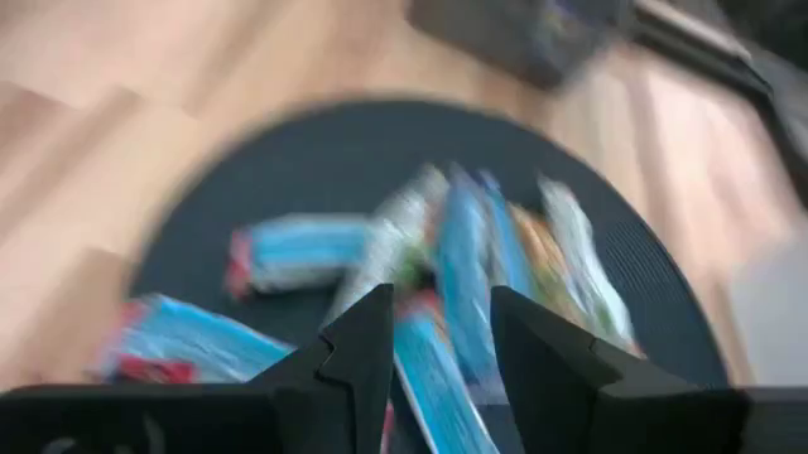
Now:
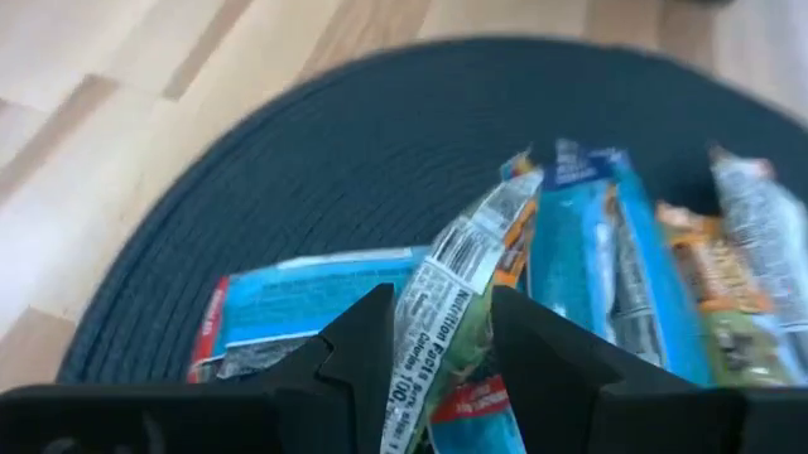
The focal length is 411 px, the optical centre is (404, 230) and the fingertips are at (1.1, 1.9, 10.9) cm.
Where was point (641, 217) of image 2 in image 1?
[501, 215]
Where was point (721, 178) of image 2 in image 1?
[547, 198]
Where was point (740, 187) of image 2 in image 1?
[556, 204]
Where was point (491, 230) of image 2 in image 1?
[418, 209]
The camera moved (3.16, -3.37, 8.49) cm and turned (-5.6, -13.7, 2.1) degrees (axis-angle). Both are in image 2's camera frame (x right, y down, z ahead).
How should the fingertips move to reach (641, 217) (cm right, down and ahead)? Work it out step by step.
In image 1: (501, 215)
Lens distortion: small
Corrected for the turn = (501, 215) rotated by (5.6, 13.7, -2.1) degrees = (613, 165)
Disparity in y = 165 - 217 = -52 px
Pixels from centre = 165 - 230 = -65 px
Depth = (focal length × move down - pixels from centre × move ahead) / disparity = (411 × (-3.37) - (-65) × 8.49) / (-52) = (-1385.07 - (-551.85)) / (-52) = -833.22 / (-52) = 16.0 cm
Right of the camera = (x - centre x) × depth / focal length = (641 - 404) × 16.0 / 411 = 9.2 cm
Down from the camera = (y - centre y) × depth / focal length = (217 - 230) × 16.0 / 411 = -0.5 cm
Offset = (right, down, depth) - fingertips = (9.2, -0.5, 16.0) - (1.1, 1.9, 10.9) = (8.1, -2.4, 5.1) cm
Would closing now pinch that exact spot? no
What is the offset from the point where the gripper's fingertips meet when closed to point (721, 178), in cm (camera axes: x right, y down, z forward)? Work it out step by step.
In image 1: (547, 198)
Lens distortion: too large to triangulate
Depth by eye ≈ 17.9 cm
Right of the camera ≈ 14.0 cm
Down from the camera ≈ -2.3 cm
Offset = (right, down, depth) - fingertips = (14.0, -2.3, 17.9) - (1.1, 1.9, 10.9) = (12.9, -4.2, 7.0) cm
Would closing now pinch that exact spot? no
